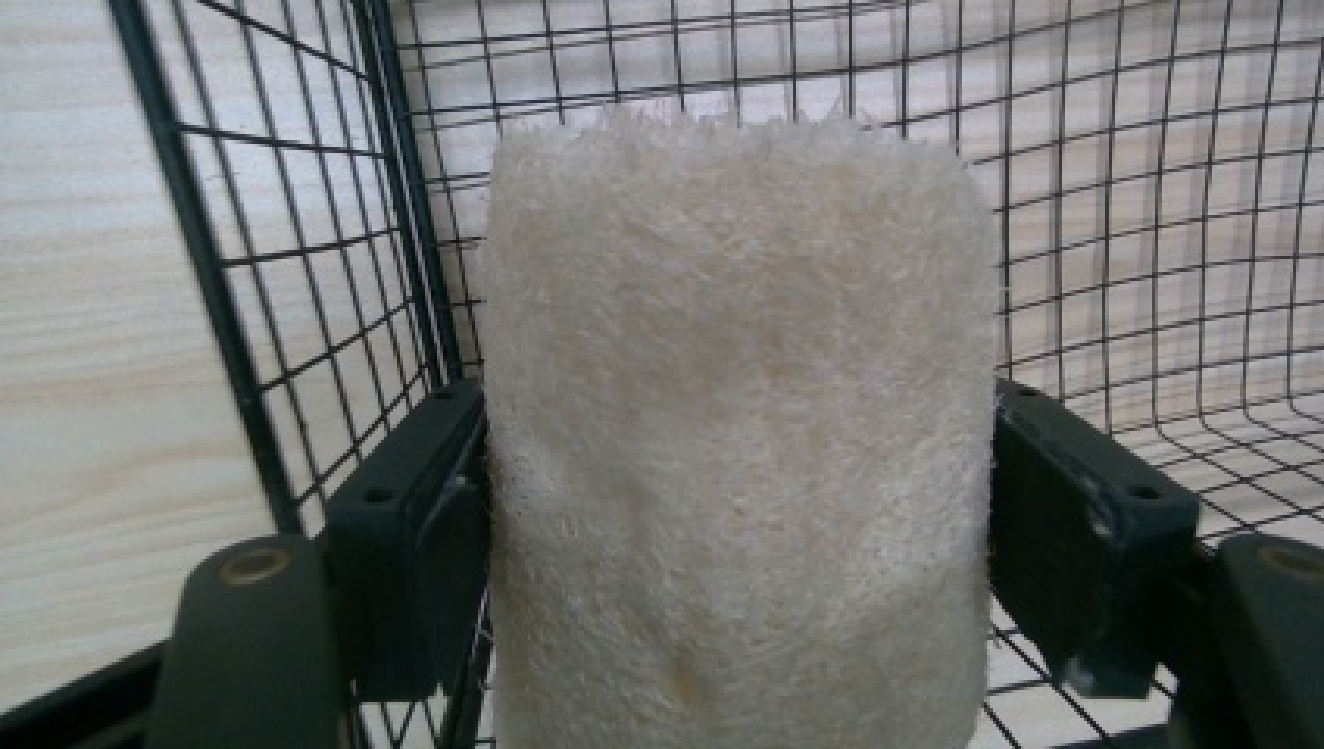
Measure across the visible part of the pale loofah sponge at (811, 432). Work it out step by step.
True size ≈ 5.7 cm
Endpoints: (491, 432), (988, 432)
Apparent size = 988 - 491 = 497 px
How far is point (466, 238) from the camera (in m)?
0.145
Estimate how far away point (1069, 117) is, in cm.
15.8
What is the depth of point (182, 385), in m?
0.146
